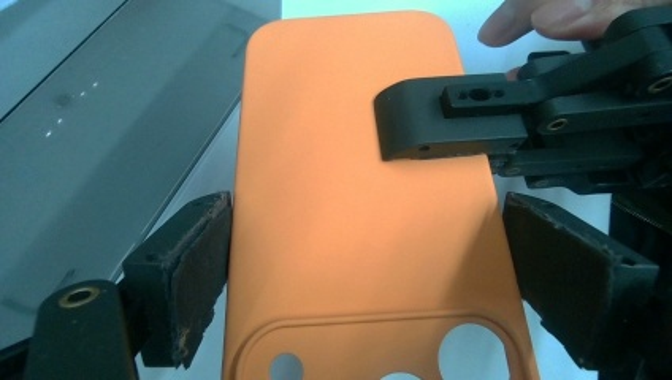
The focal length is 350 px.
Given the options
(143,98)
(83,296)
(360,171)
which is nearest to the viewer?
(83,296)

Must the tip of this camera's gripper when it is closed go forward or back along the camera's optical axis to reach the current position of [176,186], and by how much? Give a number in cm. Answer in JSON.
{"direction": "forward", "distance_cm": 6.4}

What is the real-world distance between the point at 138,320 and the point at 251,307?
0.074 feet

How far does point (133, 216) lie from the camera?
0.552ft

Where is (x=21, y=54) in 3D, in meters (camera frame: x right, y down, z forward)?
(-0.177, -0.077, 0.193)

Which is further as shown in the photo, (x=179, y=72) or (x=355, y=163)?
(x=179, y=72)

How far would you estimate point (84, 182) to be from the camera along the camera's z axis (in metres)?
0.171

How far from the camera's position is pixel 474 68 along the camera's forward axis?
23.3 cm

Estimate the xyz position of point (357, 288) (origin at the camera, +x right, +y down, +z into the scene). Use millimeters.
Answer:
(5, 22, 77)

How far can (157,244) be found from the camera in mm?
65

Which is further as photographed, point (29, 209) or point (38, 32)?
point (38, 32)

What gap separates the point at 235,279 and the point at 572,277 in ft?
0.233

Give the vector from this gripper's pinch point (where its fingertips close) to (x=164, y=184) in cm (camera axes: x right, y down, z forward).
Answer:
(-9.8, -1.0, 6.3)

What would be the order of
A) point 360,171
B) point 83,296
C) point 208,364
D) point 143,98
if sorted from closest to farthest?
point 83,296, point 360,171, point 208,364, point 143,98

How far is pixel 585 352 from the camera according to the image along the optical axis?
0.065m

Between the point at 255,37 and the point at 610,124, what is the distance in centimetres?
10.6

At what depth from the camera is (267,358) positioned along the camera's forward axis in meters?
0.073

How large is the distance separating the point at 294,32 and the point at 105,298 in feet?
0.292

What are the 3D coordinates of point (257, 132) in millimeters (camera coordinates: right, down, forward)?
(-21, -16, 94)

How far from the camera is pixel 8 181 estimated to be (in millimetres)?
167

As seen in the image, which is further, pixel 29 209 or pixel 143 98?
pixel 143 98

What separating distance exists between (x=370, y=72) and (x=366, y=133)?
0.022 m

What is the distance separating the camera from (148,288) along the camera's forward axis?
0.200ft

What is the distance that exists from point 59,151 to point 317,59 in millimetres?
156

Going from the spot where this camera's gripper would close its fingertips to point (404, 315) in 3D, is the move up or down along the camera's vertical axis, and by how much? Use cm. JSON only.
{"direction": "down", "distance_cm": 2.0}

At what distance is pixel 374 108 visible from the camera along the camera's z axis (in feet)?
0.313

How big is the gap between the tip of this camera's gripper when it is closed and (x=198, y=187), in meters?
0.105
